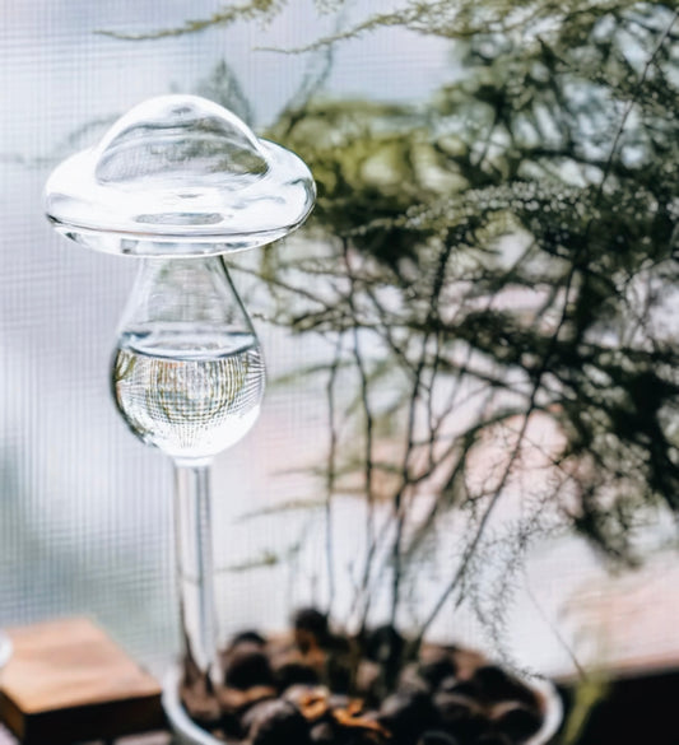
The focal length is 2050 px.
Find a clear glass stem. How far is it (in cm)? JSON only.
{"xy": [195, 571], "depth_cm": 65.5}
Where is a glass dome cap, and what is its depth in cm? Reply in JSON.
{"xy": [180, 185], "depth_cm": 57.7}
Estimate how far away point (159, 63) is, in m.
0.67
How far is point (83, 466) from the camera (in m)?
0.71
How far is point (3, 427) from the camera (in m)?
0.70
